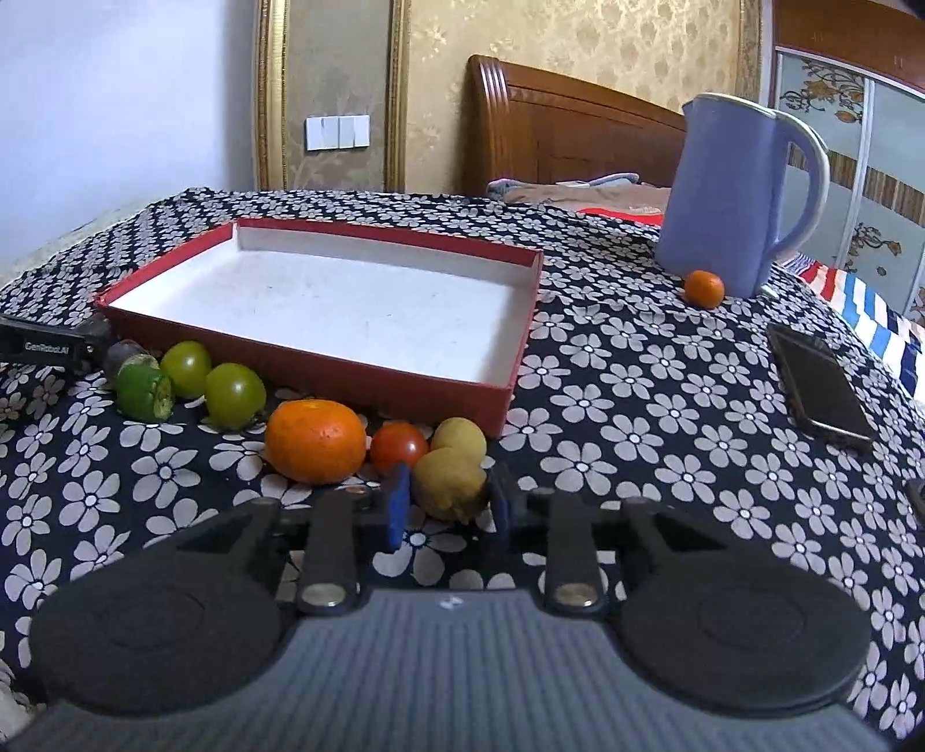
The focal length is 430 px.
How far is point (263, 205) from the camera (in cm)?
61.3
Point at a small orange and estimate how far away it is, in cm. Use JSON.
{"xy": [316, 439], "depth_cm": 16.8}
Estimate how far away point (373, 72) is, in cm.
96.2
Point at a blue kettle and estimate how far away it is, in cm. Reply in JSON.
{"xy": [721, 225], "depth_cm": 40.0}
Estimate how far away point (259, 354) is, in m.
0.22
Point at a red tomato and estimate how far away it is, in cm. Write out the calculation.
Pixel: (396, 442)
Edge pixels: (369, 453), (424, 438)
Span in the image = √((424 − 369)² + (453 − 438)²) = 57 px
Actual span ≈ 2.5 cm
Distance = focal length × actual span / span in the image = 430 × 2.5 / 57 = 18.9 cm
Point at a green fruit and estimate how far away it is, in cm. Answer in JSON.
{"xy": [236, 395], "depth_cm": 19.9}
